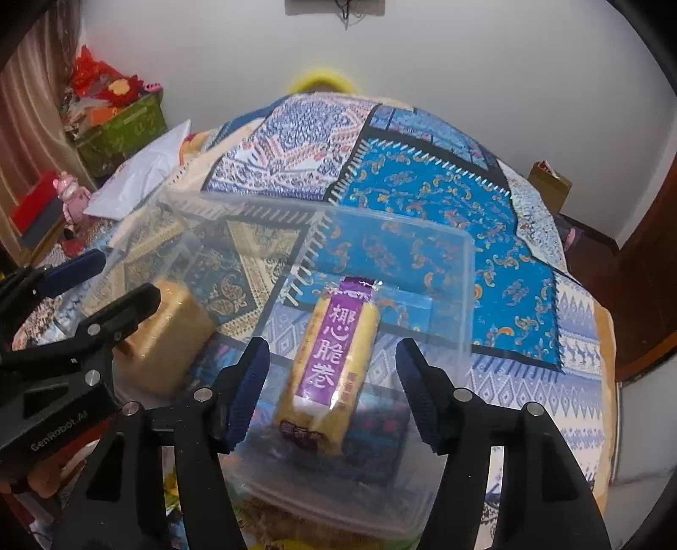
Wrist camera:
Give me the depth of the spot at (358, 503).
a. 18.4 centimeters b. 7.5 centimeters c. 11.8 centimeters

c

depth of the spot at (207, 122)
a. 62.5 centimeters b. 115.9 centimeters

b

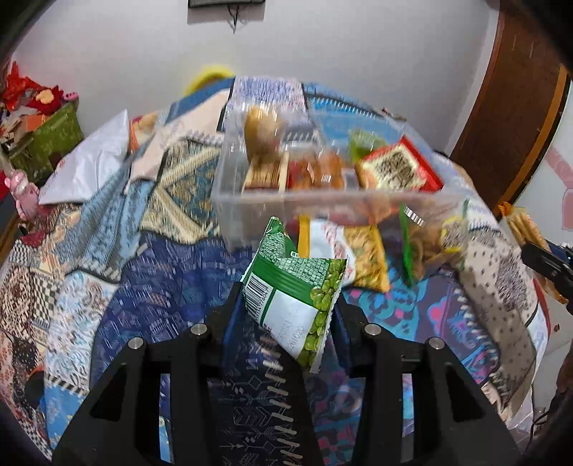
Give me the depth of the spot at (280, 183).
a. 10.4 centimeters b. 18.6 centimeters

b

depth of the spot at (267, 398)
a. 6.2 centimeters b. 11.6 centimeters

b

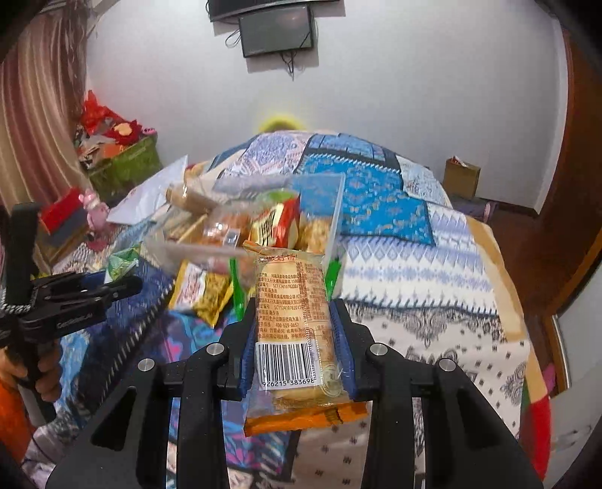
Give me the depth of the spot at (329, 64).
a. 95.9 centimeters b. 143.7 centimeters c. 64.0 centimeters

a

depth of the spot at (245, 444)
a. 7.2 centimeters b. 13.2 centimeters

b

